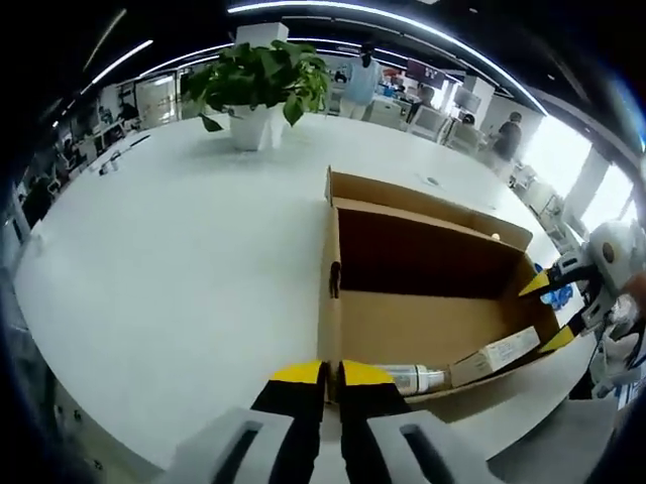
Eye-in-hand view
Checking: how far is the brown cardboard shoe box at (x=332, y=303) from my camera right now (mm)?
around 130 millimeters

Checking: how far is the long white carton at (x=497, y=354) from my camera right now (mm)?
around 142 millimeters

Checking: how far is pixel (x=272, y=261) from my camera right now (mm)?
around 253 millimeters

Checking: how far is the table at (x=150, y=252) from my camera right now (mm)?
around 226 millimeters

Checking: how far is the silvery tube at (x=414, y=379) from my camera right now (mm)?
around 156 millimeters

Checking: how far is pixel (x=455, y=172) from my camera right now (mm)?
around 620 millimeters

